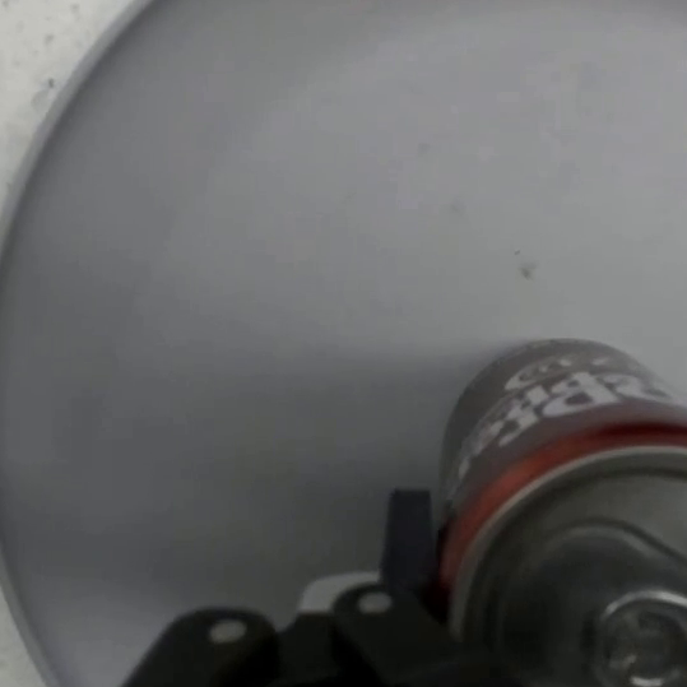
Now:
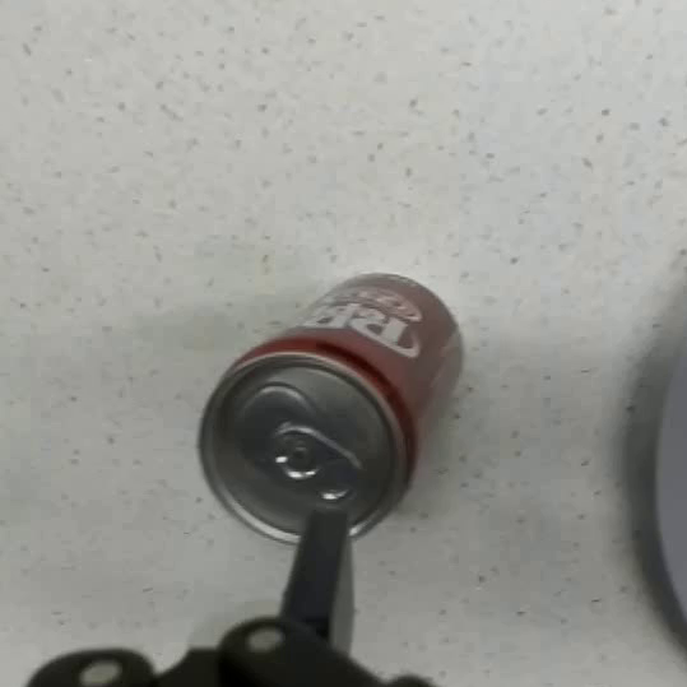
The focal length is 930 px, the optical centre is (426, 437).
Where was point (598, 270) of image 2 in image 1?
out of view
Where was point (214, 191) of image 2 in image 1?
out of view
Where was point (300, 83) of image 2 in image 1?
out of view
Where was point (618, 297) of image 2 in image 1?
out of view
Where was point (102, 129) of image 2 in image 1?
out of view
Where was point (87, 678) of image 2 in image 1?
on the gripper
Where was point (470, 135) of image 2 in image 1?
out of view
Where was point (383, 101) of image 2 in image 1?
out of view
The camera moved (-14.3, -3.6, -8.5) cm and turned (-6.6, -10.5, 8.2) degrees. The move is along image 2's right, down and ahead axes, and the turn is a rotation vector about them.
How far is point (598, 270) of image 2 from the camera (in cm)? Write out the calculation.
In image 1: out of view, so can't triangulate
Depth ≈ 31.0 cm
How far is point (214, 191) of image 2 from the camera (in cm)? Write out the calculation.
In image 1: out of view, so can't triangulate
Depth ≈ 32.3 cm
